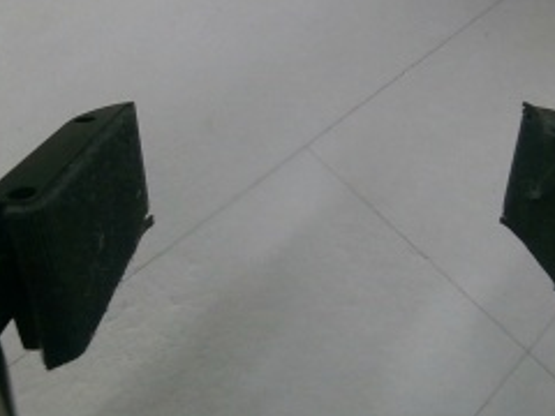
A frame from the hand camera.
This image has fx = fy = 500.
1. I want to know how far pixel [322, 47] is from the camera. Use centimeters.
Roughly 19.1 cm.
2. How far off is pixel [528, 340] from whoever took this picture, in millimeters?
Around 141 mm.
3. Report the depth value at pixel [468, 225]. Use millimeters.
It's about 157 mm away.
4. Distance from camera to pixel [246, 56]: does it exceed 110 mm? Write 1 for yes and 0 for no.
1
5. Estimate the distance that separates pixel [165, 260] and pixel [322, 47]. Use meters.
0.102 m or so.
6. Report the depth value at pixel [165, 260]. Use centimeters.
About 15.0 cm.
